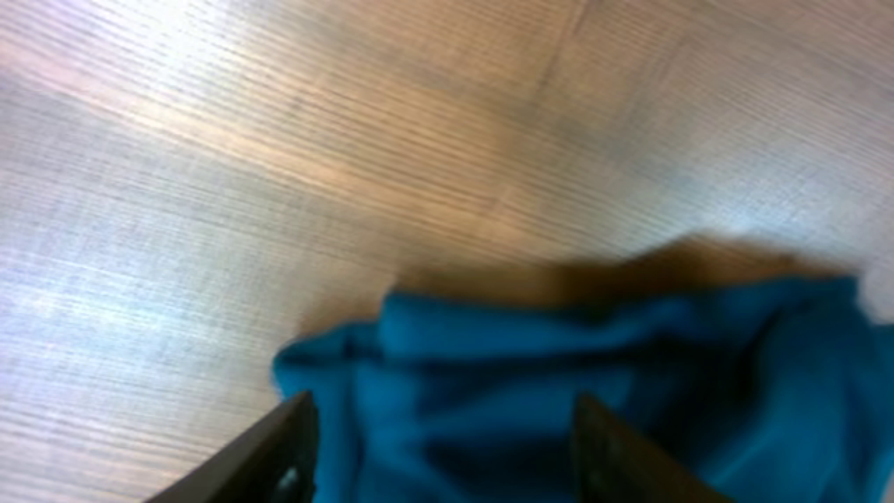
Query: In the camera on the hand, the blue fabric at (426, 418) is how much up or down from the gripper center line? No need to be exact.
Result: 6 cm down
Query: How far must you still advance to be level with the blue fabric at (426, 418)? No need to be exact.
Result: 6 cm
